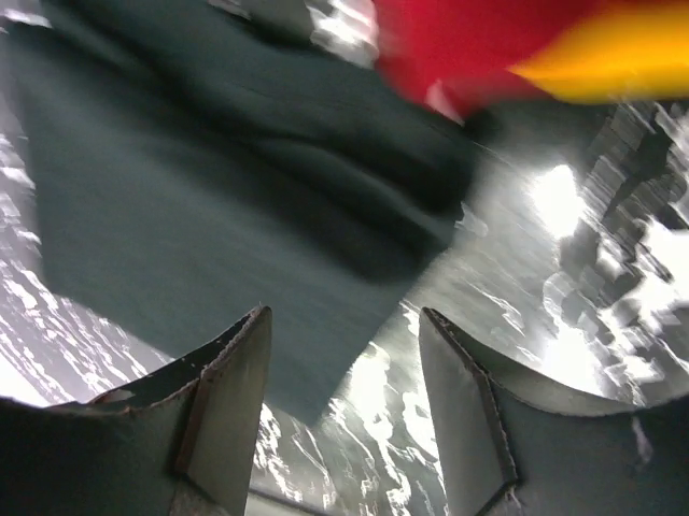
Is the gripper lined up with the black fabric at pixel (221, 171) to within 1 inch?
Options: No | Yes
No

how far till the fingertips are even with the black fabric at pixel (221, 171)
Options: 7.5 inches | 4.2 inches | 13.3 inches | 2.4 inches
4.2 inches

